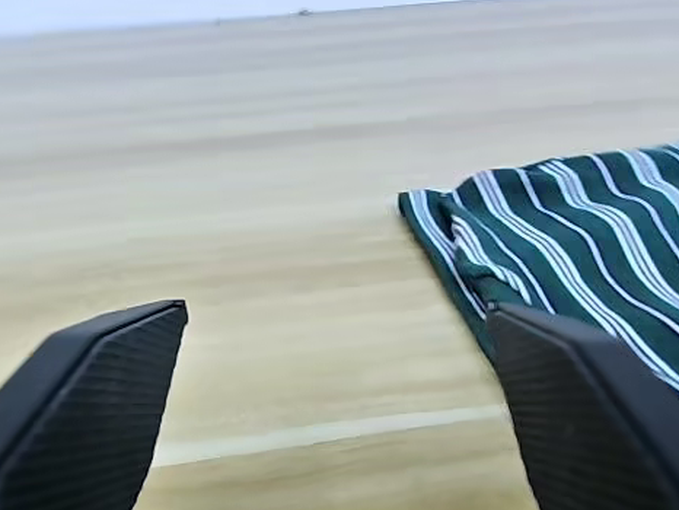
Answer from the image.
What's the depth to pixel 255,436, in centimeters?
Around 15.3 cm.
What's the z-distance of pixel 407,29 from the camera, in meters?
About 0.533 m.
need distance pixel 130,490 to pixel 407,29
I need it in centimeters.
They're about 56.4 cm apart.
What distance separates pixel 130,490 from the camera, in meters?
Somewhere near 0.073 m.
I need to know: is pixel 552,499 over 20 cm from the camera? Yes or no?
no
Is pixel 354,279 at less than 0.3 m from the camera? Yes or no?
yes
